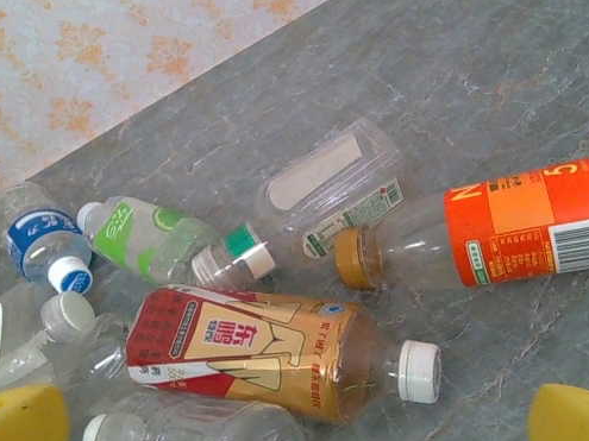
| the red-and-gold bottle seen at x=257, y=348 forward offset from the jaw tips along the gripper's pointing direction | 5.0 inches |
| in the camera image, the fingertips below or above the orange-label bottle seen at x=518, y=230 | Below |
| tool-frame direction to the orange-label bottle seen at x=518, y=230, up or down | Down |
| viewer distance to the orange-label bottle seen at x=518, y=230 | 9.3 inches |
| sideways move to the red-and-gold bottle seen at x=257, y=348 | 0.8 inches left |
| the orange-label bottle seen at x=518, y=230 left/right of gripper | Right |
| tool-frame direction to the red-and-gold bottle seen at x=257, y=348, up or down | Down |
